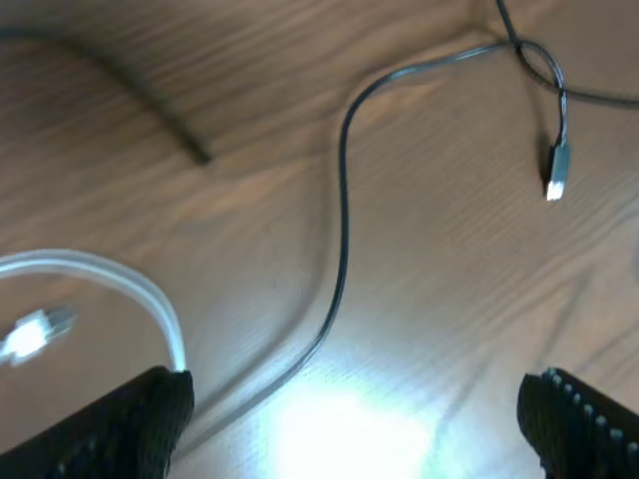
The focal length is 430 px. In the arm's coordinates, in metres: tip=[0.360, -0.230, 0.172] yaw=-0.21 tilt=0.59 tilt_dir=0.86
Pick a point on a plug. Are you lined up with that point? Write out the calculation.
Plug: at (561, 151)
Spot straight below the gripper: (267, 309)
Offset right in the picture: about 0.210 m
Offset up in the picture: about 0.113 m
Picture right, in the arm's axes = (cos(yaw), sin(yaw)) = (cos(-0.21), sin(-0.21)) = (0.978, -0.208)
Picture up, in the arm's axes = (-sin(yaw), cos(yaw)) = (0.208, 0.978)
Move = offset right * picture right + offset up * picture up = 0.210 * (0.978, -0.208) + 0.113 * (0.208, 0.978) = (0.229, 0.067) m
New position = tip + move = (0.360, -0.230) + (0.229, 0.067) = (0.589, -0.163) m
Length of the move = sqrt(0.229^2 + 0.067^2) = 0.239 m
Lined up (within 0.02 m)? 0.239 >= 0.02, so no
